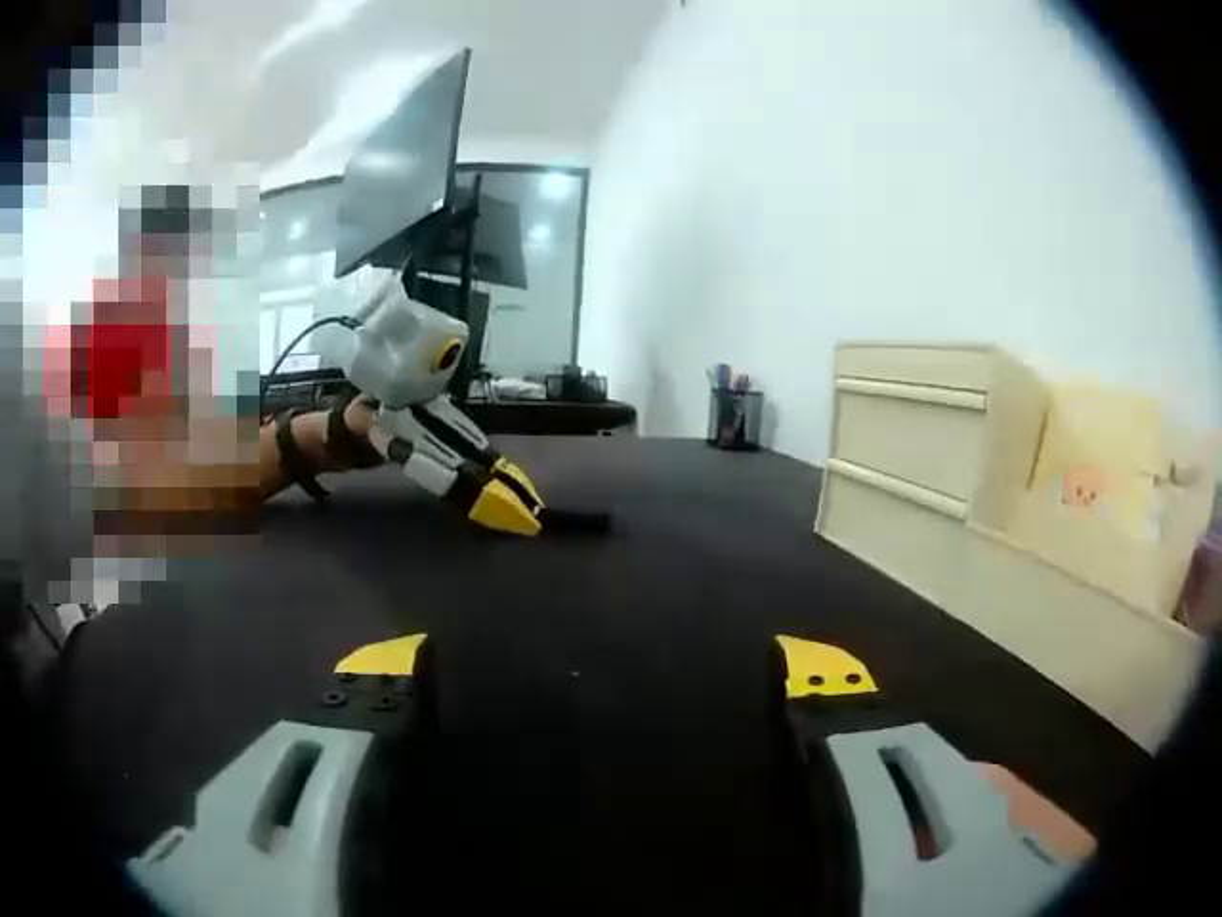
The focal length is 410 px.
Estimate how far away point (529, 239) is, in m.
2.287
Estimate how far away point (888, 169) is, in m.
0.321
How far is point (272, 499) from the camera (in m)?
0.271
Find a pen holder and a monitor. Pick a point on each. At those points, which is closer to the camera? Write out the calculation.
Pen holder: pixel (736, 411), depth ≈ 63.9 cm
Monitor: pixel (411, 163), depth ≈ 52.9 cm
Depths: 52.9 < 63.9
Closer to the camera: monitor
